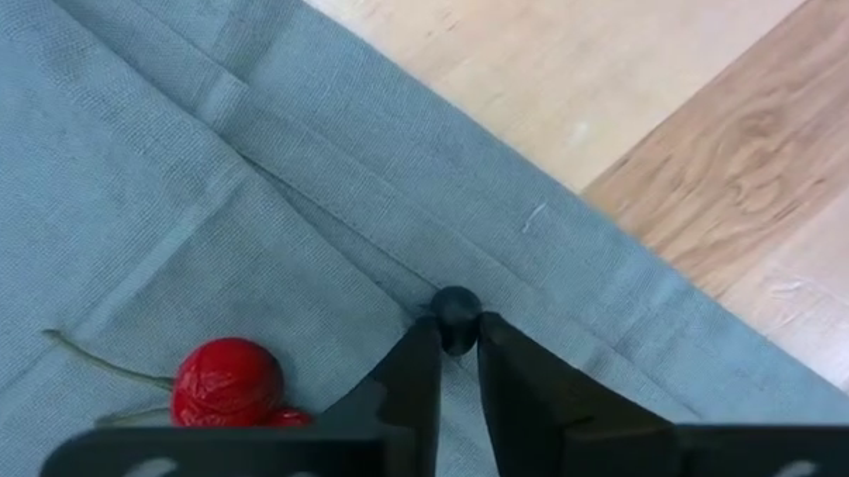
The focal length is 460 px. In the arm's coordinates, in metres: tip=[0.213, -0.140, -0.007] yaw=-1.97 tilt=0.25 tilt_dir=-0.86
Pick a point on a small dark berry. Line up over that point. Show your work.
Small dark berry: at (455, 307)
Where the gripper would land: (456, 336)
Gap right in the picture: about -0.001 m
Gap up in the picture: about 0.007 m
Picture right, in the arm's axes = (cos(yaw), sin(yaw)) = (cos(-1.97), sin(-1.97)) = (-0.389, -0.921)
Picture up, in the arm's axes = (-sin(yaw), cos(yaw)) = (0.921, -0.389)
Move = gap right * picture right + gap up * picture up = -0.001 * (-0.389, -0.921) + 0.007 * (0.921, -0.389) = (0.007, -0.002) m
Target = tip + move = (0.213, -0.140) + (0.007, -0.002) = (0.220, -0.142) m
Length of the move = sqrt(0.007^2 + (-0.002)^2) = 0.007 m
Lined up before moving (within 0.02 m)? 0.007 < 0.02, so yes
